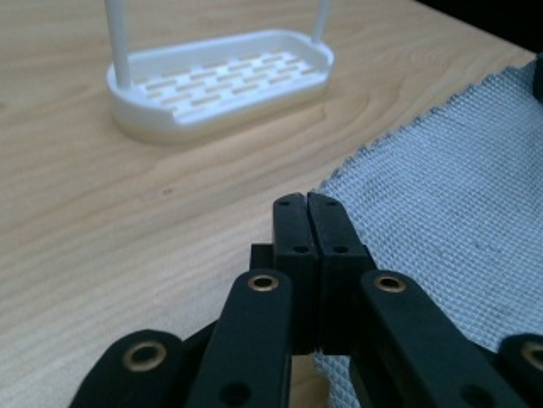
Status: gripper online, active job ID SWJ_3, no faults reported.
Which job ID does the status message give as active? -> SWJ_3
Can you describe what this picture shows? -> A black robot gripper with closed jaws points over a wooden surface, with a light blue-grey textured cloth on the right and a white slotted tray with upright posts at the top left.
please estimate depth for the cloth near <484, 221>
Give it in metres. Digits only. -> 0.180
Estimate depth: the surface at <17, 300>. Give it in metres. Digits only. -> 0.140
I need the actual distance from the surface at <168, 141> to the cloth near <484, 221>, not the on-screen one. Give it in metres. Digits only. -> 0.173
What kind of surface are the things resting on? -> A light wooden surface
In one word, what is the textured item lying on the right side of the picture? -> Cloth
